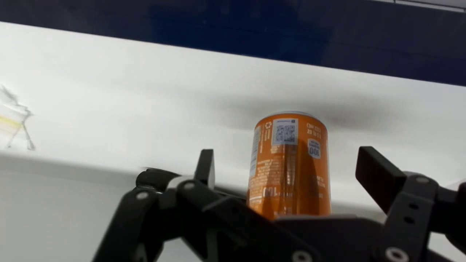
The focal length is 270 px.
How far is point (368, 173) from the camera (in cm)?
14.5
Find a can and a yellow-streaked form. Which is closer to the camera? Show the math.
Can: pixel (289, 163), depth ~ 17.5 cm
Yellow-streaked form: pixel (15, 120), depth ~ 26.5 cm
Compare the depths: 17.5 < 26.5
Closer to the camera: can
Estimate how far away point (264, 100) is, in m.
0.188
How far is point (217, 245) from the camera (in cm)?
9.3
